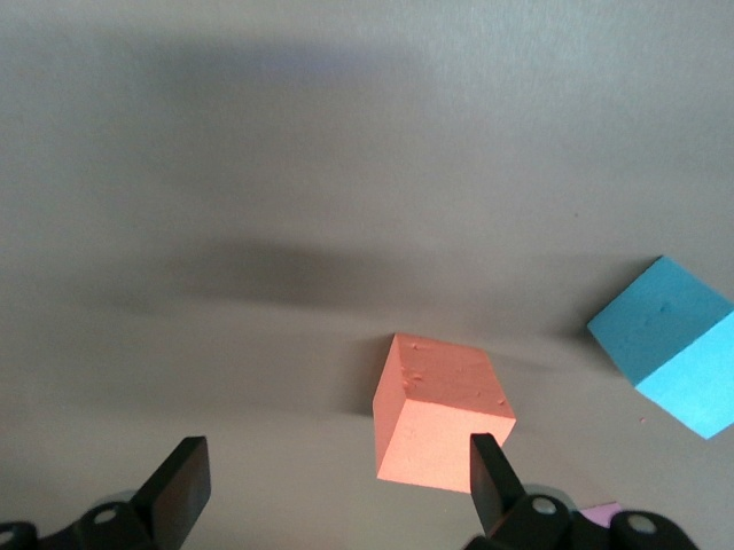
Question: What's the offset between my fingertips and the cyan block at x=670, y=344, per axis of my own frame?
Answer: Right 6.3 in / up 0.8 in / forward 2.2 in.

